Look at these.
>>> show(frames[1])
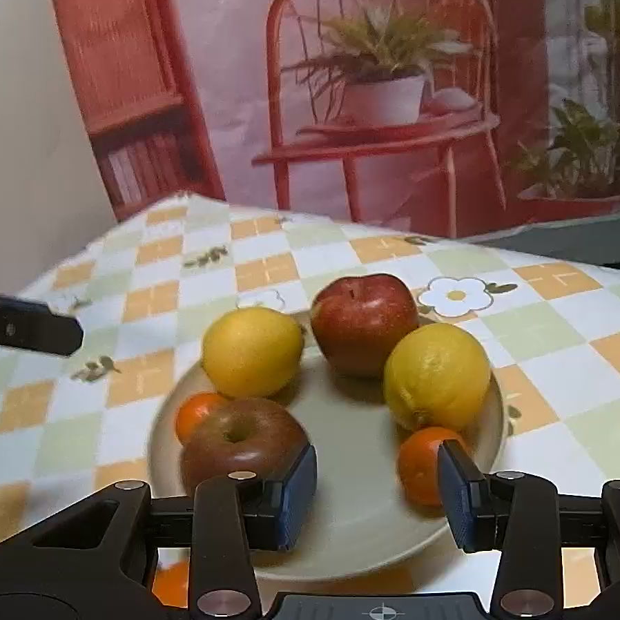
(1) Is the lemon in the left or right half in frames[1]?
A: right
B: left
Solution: A
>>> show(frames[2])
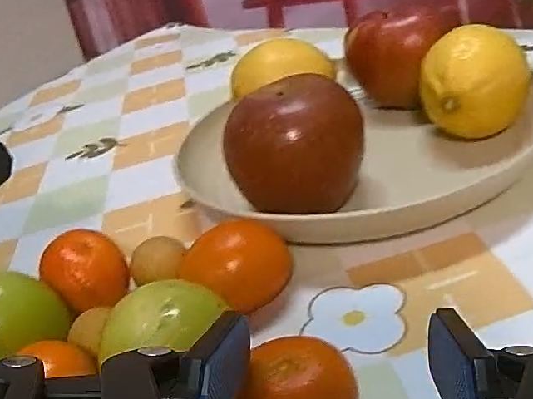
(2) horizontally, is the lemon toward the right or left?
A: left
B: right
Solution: B
